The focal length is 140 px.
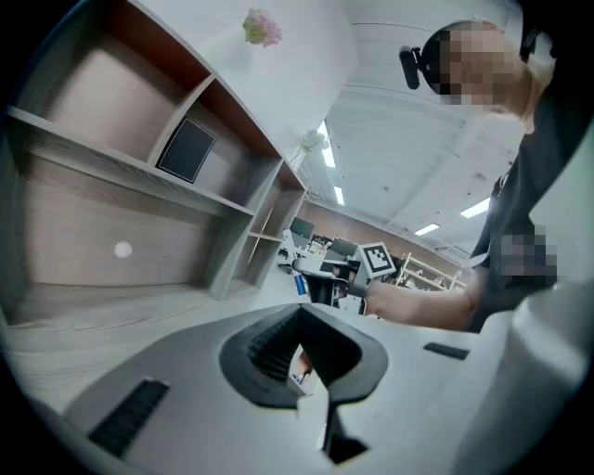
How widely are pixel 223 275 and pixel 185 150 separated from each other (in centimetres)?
37.5

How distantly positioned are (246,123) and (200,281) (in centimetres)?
54.4

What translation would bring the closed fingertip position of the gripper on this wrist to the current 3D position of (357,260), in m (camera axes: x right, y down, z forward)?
(0.100, -0.016, 0.126)

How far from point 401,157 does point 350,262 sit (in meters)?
2.575

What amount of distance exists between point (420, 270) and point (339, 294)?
17.204ft

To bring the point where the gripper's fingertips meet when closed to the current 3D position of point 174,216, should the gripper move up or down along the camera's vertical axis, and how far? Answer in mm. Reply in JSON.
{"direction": "up", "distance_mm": 116}

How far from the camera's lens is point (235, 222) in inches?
17.35

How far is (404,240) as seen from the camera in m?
3.940

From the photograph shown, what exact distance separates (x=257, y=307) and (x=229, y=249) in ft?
0.831

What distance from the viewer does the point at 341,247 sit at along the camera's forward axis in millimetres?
2449

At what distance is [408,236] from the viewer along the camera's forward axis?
3.893m

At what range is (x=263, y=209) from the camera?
0.620 m

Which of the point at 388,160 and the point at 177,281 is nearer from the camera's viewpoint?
the point at 177,281

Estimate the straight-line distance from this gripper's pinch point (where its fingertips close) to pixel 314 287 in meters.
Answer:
0.143

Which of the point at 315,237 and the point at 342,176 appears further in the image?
the point at 315,237

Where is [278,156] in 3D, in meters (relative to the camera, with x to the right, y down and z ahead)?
(-0.057, -0.262, 0.403)

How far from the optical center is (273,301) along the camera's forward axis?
23.84 inches

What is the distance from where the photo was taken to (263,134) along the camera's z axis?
309 mm

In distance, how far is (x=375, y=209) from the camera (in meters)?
4.056

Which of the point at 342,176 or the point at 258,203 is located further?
the point at 342,176

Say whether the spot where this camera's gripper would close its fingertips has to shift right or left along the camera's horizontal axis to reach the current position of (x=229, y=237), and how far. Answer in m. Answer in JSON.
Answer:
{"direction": "left", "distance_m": 0.232}

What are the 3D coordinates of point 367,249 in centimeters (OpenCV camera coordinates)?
(12.6, 1.7, 23.6)

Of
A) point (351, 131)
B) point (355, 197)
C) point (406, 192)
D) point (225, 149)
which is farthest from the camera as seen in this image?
point (355, 197)

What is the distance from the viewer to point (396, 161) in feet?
6.247

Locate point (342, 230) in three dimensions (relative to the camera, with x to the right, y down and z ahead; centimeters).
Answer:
(155.6, -30.0, 461.8)

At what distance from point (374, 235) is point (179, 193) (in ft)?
16.094

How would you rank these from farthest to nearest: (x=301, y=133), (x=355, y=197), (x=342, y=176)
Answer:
(x=355, y=197) > (x=342, y=176) > (x=301, y=133)
